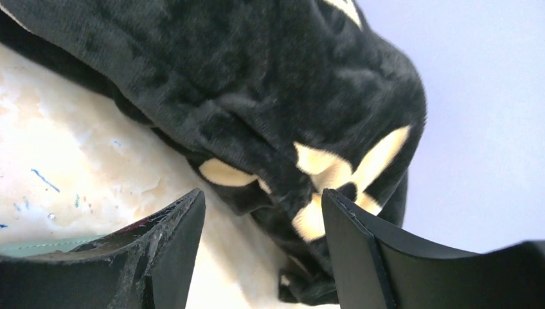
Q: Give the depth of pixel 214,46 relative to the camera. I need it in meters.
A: 0.186 m
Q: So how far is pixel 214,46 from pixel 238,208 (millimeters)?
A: 160 mm
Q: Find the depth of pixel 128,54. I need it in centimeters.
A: 18.4 cm
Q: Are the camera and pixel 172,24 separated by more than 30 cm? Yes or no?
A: No
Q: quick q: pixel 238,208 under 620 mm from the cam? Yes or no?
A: Yes
